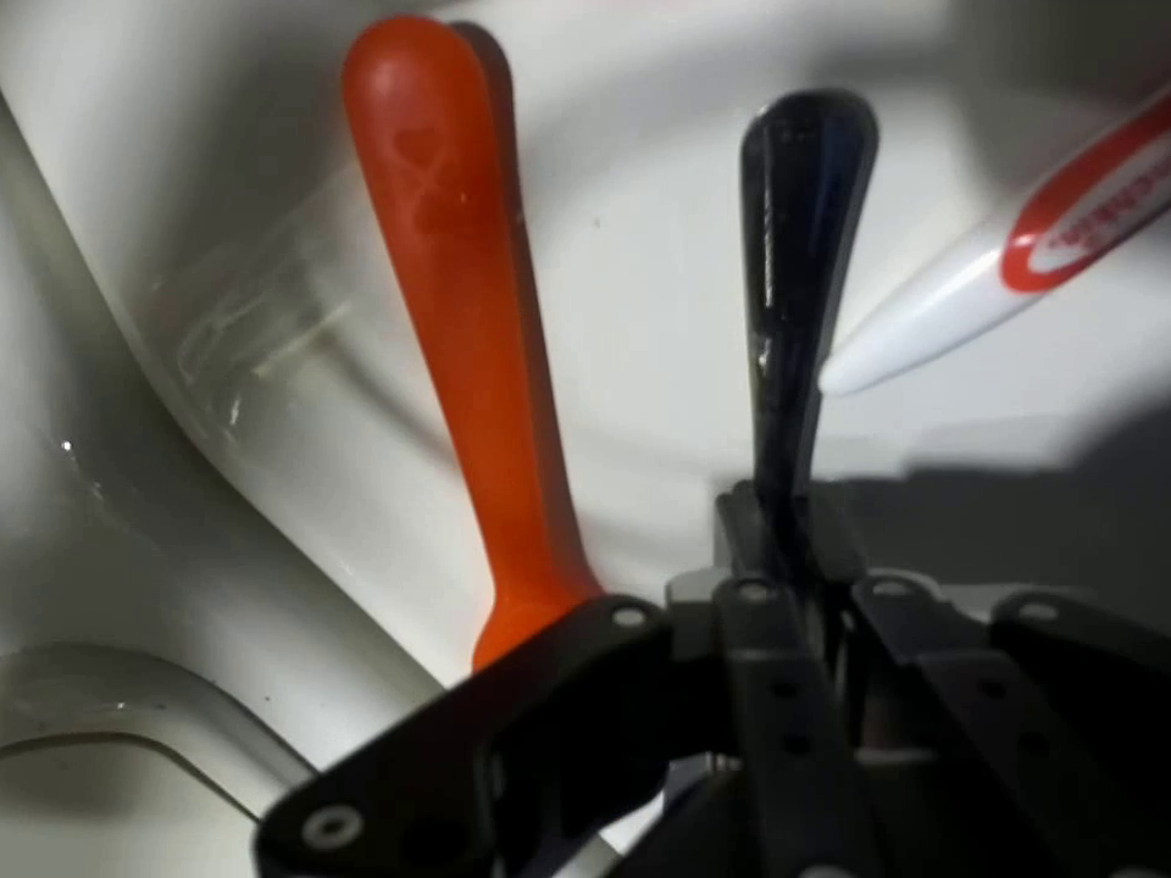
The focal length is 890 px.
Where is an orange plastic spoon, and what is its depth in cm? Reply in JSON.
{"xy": [459, 300], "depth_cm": 15.4}
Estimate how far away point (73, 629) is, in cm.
19.9
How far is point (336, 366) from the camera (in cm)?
17.4
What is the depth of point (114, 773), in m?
0.204
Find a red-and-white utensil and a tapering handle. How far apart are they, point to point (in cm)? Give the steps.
Red-and-white utensil: at (1139, 187), depth ≈ 13.2 cm
Tapering handle: at (808, 220), depth ≈ 14.3 cm
Gap in the image plane ≈ 4.6 cm
Depth gap = 14.3 - 13.2 = 1.1 cm
Distance = √(gap in the image plane² + depth gap²) = √(4.6² + 1.1²) = 4.7 cm
